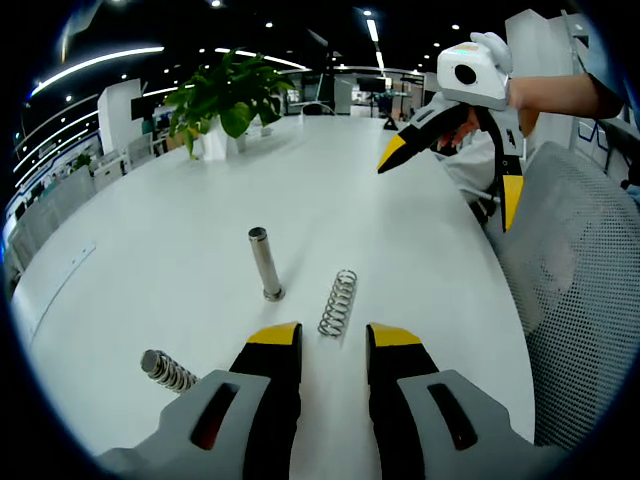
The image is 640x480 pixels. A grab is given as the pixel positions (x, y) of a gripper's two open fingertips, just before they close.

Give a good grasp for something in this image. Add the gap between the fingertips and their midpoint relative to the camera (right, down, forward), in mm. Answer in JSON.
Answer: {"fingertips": [[241, 265], [295, 270]], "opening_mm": 41, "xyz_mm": [-41, 23, 138]}

